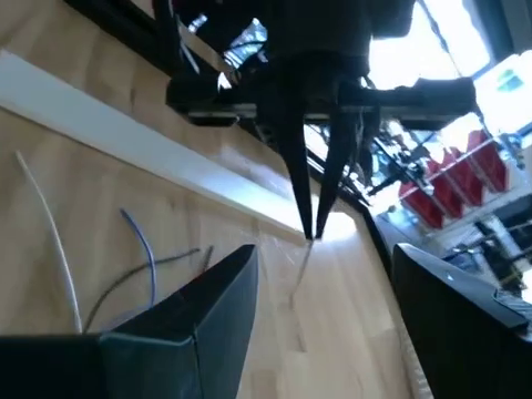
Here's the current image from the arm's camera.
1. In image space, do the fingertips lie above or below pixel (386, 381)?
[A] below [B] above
[B]
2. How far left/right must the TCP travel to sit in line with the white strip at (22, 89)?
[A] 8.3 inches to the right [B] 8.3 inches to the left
[B]
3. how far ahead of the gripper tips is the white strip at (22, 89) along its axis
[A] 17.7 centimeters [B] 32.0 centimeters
[A]
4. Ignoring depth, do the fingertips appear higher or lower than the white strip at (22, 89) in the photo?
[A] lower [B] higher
[A]
